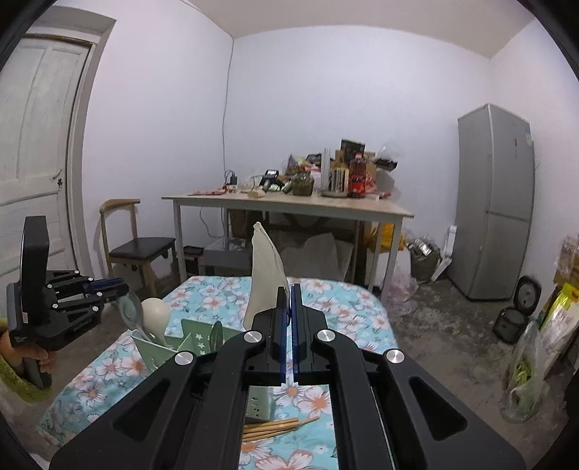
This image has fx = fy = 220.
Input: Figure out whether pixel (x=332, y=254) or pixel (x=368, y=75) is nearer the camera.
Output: The closer one is pixel (x=332, y=254).
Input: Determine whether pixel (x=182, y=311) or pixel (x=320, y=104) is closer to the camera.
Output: The closer one is pixel (x=182, y=311).
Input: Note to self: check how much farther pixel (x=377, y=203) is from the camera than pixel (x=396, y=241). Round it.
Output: It's 24 cm deeper.
